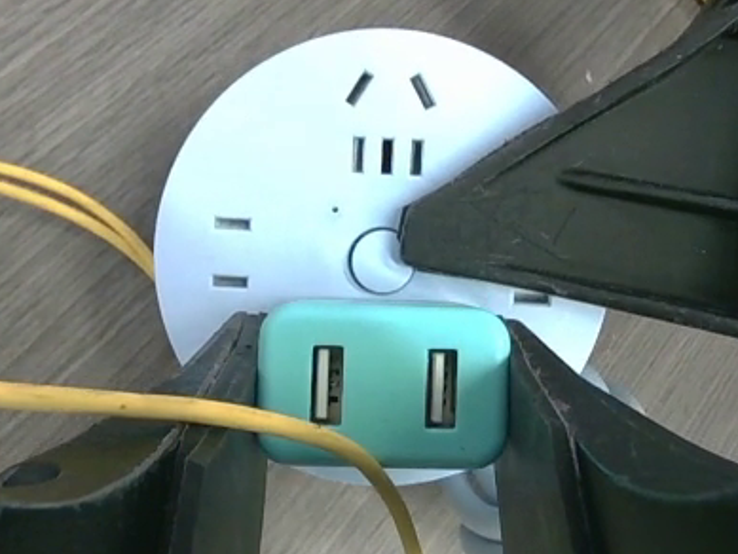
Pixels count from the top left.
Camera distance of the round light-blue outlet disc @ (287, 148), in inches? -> Close to 6.4 inches.
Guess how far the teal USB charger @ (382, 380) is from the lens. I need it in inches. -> About 4.6 inches from the camera.
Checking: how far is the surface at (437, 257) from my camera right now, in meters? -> That's 0.156 meters.
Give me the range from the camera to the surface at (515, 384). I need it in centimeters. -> Around 11.3 centimeters.
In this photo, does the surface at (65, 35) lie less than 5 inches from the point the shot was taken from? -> no
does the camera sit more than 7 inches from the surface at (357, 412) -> no
